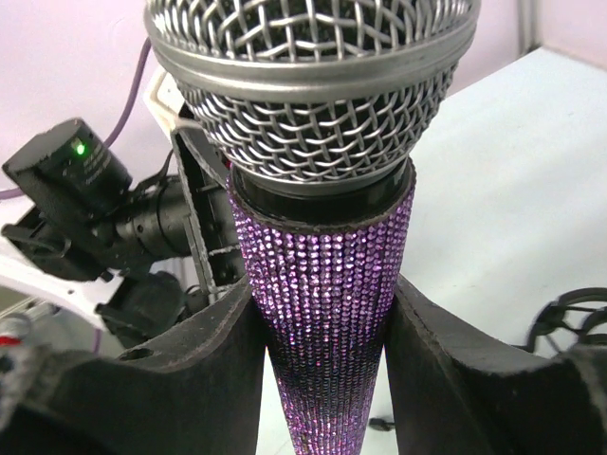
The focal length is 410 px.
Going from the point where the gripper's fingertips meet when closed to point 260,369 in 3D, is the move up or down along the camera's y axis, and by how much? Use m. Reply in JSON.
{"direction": "down", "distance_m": 0.024}

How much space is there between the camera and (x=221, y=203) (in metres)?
0.249

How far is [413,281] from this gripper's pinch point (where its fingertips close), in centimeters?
37.9

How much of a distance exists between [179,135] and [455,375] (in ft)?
0.722

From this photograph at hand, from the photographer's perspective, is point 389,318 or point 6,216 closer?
point 389,318

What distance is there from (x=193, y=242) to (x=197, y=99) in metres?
0.197

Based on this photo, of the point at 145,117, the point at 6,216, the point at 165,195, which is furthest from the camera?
the point at 145,117

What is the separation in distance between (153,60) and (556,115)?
619 millimetres

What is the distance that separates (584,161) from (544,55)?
0.994ft

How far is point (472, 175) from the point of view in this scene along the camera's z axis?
58.1 centimetres

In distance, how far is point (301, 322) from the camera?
3.85 inches

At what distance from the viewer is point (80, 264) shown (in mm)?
340

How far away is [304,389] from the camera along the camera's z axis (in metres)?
0.123

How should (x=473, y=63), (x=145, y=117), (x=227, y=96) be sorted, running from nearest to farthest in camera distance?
(x=227, y=96) < (x=145, y=117) < (x=473, y=63)

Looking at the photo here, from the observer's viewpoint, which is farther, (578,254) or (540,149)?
(540,149)

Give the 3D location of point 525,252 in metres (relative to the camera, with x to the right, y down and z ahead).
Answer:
(0.263, 0.030, 0.465)

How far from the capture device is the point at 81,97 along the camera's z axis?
628 millimetres

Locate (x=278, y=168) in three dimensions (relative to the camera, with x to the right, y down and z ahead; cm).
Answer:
(-0.4, -1.0, 6.6)

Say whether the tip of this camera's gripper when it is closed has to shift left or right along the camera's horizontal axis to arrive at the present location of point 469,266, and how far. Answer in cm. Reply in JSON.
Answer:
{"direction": "right", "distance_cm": 19.3}

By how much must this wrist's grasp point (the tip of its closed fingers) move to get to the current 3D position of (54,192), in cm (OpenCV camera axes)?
(-17.4, -4.1, 13.1)

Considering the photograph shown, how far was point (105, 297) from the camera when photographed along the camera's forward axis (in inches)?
17.76

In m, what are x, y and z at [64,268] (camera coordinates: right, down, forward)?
(-0.196, 0.034, 0.345)

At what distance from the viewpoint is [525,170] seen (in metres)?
0.548

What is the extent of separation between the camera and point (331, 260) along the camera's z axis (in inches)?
3.17

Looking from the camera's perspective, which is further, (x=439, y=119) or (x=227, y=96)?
(x=439, y=119)

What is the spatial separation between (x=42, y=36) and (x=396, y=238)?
0.665 meters
